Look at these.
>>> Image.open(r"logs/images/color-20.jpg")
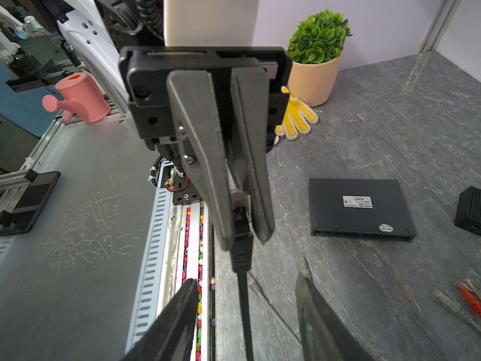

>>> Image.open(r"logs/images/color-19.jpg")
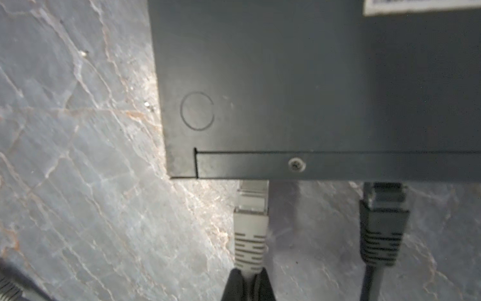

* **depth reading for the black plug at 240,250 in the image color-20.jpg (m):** 0.108
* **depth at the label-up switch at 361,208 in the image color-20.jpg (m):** 0.353
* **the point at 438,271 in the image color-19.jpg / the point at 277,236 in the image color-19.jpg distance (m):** 0.074
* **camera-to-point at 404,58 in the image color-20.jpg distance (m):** 0.601
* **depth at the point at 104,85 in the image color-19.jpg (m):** 0.101
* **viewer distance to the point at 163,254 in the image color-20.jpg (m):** 0.402
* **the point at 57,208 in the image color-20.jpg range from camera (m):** 0.515
